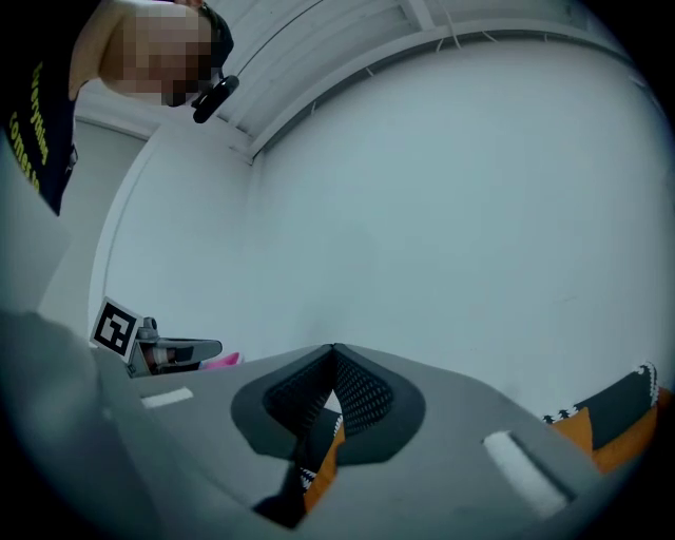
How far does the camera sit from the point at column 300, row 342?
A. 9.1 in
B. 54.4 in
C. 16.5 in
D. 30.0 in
D.
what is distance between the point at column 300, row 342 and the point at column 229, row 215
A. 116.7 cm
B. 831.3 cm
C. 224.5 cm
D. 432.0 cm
A.
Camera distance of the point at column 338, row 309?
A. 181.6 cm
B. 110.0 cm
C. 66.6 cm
C.
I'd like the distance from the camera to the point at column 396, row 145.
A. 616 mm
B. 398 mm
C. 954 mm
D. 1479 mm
A.
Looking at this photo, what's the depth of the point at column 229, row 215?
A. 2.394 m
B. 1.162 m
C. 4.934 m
B.
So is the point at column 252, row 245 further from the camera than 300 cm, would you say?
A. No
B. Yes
A.
